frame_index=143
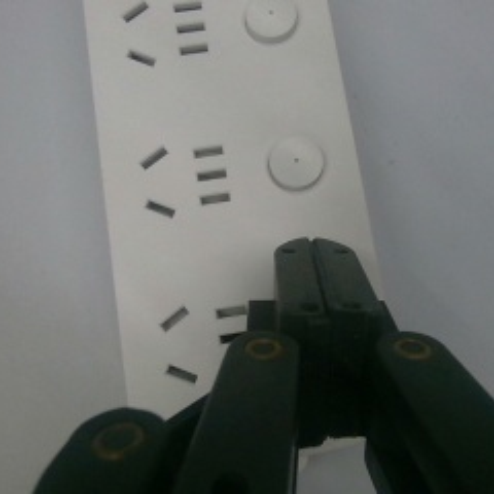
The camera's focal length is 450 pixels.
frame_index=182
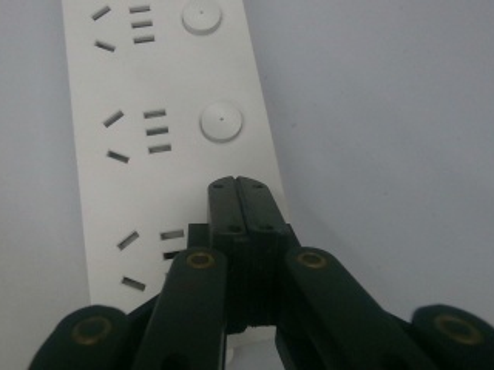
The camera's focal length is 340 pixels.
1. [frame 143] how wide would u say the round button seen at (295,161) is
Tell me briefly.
I'd estimate 14 mm.
